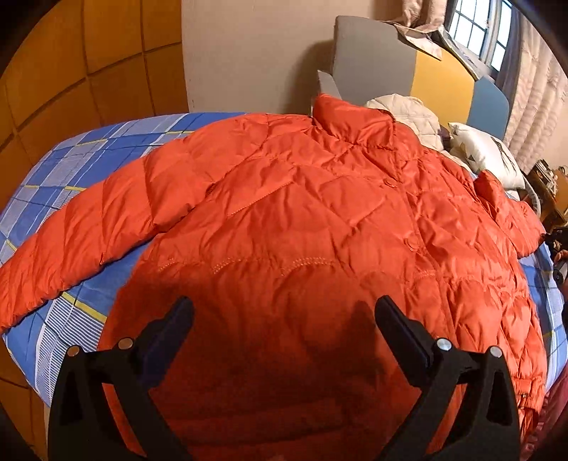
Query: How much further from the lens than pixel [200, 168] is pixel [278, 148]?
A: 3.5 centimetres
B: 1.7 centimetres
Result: A
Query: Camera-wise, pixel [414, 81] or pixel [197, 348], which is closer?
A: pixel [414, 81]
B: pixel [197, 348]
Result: B
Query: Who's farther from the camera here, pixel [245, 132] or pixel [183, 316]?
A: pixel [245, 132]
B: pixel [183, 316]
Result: A
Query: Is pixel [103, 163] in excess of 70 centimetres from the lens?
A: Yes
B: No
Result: B
